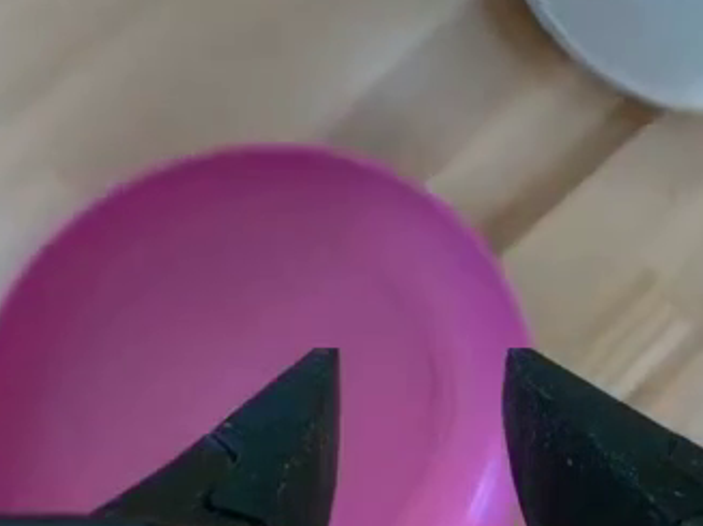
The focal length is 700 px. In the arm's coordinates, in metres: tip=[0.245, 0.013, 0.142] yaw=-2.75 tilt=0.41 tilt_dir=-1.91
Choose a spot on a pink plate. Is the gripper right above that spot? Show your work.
Pink plate: at (269, 252)
Spot straight below the gripper: (283, 293)
Error right in the image ≈ -0.006 m
Error up in the image ≈ 0.015 m
Image right, in the arm's axes = (cos(yaw), sin(yaw)) = (cos(-2.75), sin(-2.75)) = (-0.924, -0.382)
Image up, in the arm's axes = (-sin(yaw), cos(yaw)) = (0.382, -0.924)
Move = error right * image right + error up * image up = -0.006 * (-0.924, -0.382) + 0.015 * (0.382, -0.924) = (0.011, -0.012) m
New position = tip + move = (0.245, 0.013) + (0.011, -0.012) = (0.256, 0.001) m
Distance to move = sqrt(0.011^2 + (-0.012)^2) = 0.016 m
Lined up (within 0.02 m)? 0.016 < 0.02, so yes
